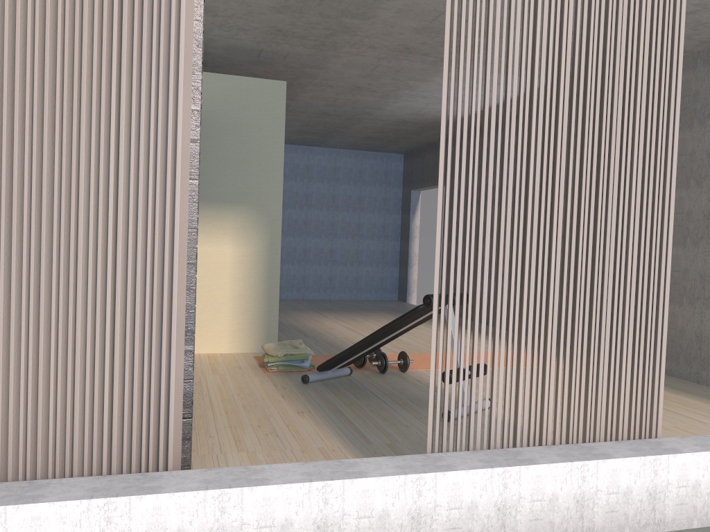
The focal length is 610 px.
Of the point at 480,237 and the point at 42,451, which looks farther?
the point at 480,237

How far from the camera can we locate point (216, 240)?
5.54 metres

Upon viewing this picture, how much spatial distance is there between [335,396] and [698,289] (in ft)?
10.4

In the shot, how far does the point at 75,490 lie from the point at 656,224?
7.98 ft

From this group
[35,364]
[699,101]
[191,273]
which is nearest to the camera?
[35,364]

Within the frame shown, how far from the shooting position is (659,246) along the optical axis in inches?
105

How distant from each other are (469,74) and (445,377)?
1.16 m

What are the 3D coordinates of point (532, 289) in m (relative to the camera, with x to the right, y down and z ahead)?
(0.71, 0.10, 2.45)

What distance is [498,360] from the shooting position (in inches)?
227

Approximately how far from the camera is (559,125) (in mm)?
2452

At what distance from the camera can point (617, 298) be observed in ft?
8.42

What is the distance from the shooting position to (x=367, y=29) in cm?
493

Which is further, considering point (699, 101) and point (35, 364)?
point (699, 101)

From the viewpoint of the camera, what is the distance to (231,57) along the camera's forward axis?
5824mm

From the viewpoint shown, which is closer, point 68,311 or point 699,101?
point 68,311

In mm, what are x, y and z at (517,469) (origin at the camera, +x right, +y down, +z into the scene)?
(590, 738, 2230)

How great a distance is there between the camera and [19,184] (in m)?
1.91

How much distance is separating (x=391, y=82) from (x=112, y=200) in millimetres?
4996

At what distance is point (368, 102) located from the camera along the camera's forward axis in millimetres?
7493

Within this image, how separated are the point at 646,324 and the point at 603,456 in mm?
630

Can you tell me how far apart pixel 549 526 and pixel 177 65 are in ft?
6.92

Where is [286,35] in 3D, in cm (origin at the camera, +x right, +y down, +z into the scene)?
(-58, -193, 515)

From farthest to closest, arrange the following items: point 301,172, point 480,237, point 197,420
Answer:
point 301,172
point 197,420
point 480,237
